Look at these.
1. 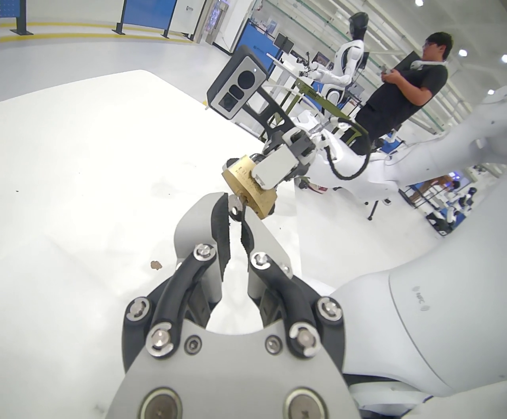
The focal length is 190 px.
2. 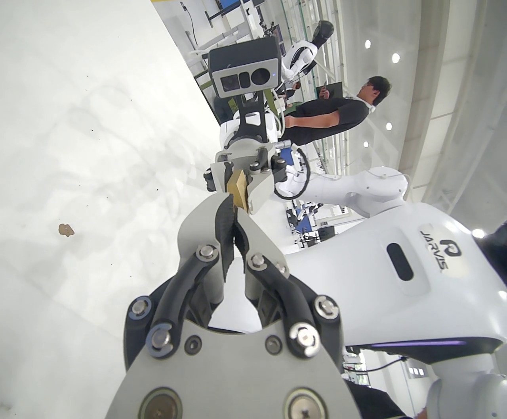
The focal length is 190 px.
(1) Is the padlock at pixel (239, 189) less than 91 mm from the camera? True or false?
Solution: false
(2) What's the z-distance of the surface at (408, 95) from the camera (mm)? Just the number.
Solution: 3919
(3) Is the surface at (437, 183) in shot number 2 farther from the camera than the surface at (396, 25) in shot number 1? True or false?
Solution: true
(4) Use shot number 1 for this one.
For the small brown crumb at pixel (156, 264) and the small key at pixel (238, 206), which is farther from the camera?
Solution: small brown crumb
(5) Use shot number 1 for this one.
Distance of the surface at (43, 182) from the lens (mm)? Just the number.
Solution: 228
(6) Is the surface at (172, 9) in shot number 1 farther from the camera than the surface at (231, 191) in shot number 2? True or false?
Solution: true
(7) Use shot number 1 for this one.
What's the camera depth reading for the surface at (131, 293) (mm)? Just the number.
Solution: 205
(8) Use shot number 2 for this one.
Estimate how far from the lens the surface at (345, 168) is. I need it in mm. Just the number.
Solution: 5597
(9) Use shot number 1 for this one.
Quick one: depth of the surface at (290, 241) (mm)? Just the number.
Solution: 404
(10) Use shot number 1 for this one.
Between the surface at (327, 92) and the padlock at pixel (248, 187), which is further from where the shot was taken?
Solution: surface at (327, 92)
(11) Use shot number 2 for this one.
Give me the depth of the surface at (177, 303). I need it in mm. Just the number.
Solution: 69
